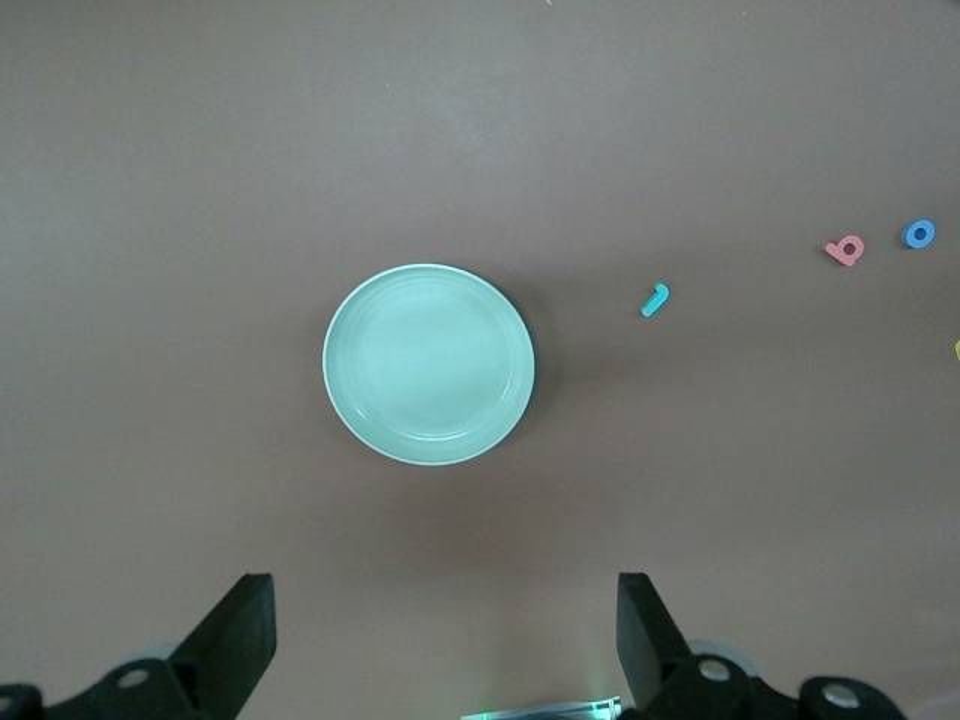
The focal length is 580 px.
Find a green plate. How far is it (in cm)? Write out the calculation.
Location: (428, 351)
Endpoints: (354, 290), (502, 437)
Size in the image = √((502 - 354)² + (437 - 290)²) = 209 px
Real size ≈ 19.6 cm
Depth = focal length · real size / size in the image = 580 · 19.6 / 209 = 54.4 cm
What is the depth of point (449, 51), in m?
0.488
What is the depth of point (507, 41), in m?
0.485
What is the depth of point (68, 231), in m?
0.534
